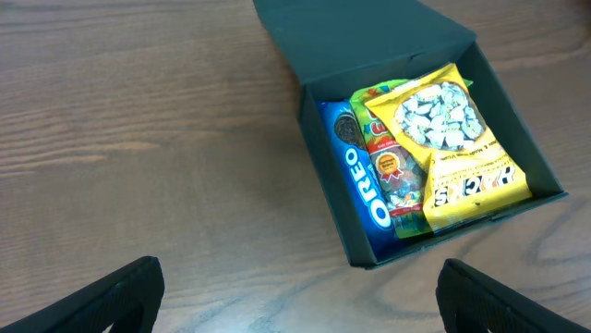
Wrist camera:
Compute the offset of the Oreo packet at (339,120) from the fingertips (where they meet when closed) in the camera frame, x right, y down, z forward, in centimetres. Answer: (4.6, -8.3, 22.5)
